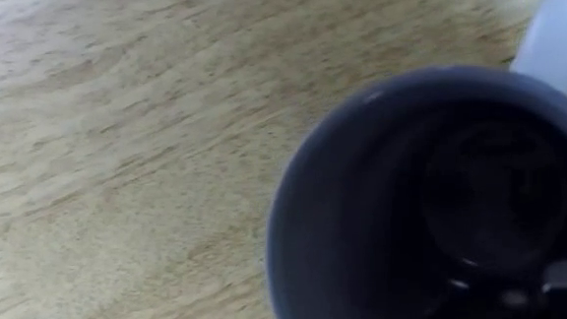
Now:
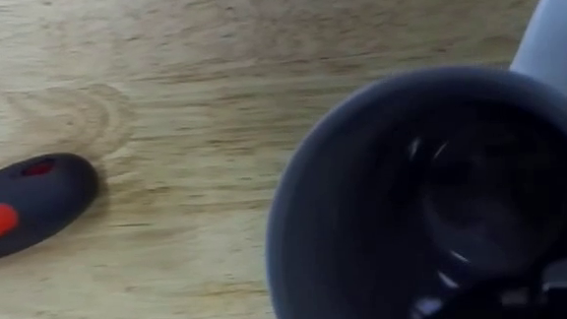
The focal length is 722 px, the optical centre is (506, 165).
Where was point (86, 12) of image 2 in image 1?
out of view
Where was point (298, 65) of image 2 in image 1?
out of view
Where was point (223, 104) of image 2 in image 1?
out of view
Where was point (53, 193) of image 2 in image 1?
out of view
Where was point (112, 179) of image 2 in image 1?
out of view
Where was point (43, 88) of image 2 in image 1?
out of view
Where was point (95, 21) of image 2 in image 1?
out of view
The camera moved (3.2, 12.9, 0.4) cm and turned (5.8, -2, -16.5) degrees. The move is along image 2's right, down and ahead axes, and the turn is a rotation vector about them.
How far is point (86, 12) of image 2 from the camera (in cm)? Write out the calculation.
Match in image 1: out of view, so can't triangulate
Estimated depth ≈ 30.0 cm
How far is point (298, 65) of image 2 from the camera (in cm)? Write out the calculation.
Match in image 1: out of view, so can't triangulate
Estimated depth ≈ 29.3 cm
